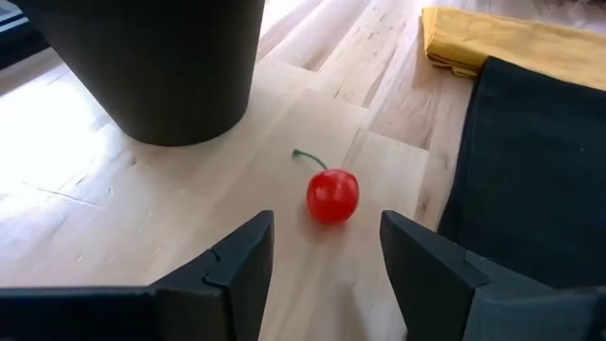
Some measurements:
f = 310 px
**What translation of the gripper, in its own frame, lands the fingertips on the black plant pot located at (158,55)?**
You'd move 6.7 centimeters left, 5.8 centimeters up and 2.9 centimeters forward.

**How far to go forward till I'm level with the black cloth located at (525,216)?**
3.5 centimeters more.

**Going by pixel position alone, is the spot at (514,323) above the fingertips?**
No.

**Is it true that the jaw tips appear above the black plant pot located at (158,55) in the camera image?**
No.

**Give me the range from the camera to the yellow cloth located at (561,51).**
The depth is 26.8 centimeters.

